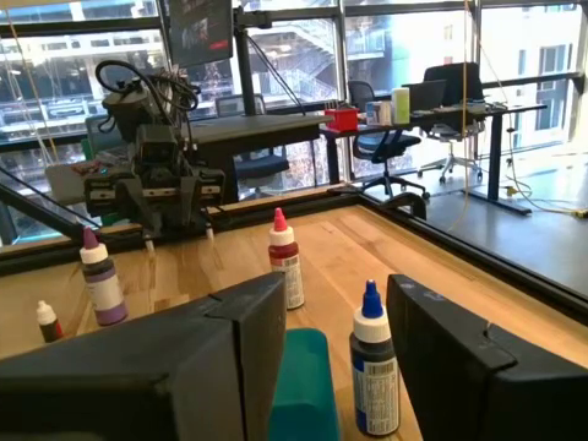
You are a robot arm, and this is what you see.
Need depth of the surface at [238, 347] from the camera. 0.065 m
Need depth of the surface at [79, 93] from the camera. 3.132 m
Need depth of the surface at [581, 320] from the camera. 0.376 m
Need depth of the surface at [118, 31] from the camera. 3.071 m
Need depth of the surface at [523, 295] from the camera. 0.432 m
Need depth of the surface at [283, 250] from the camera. 0.445 m
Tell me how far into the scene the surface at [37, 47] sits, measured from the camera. 2.981 m
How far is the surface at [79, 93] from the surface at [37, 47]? 0.405 m
